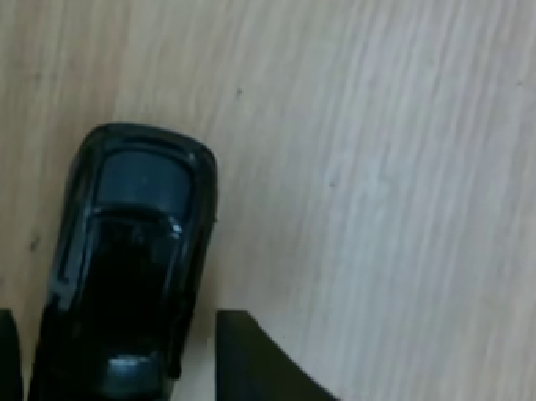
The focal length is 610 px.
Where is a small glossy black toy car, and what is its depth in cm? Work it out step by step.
Pixel: (142, 184)
Endpoints: (50, 283), (192, 309)
Size in pixels = √((192 − 50)² + (309 − 283)²) = 144 px
True size ≈ 2.7 cm
Depth = focal length × true size ÷ size in pixels = 610 × 2.7 ÷ 144 = 11.4 cm
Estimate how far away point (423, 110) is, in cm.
12.9
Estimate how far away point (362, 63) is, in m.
0.127
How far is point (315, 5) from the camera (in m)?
0.125
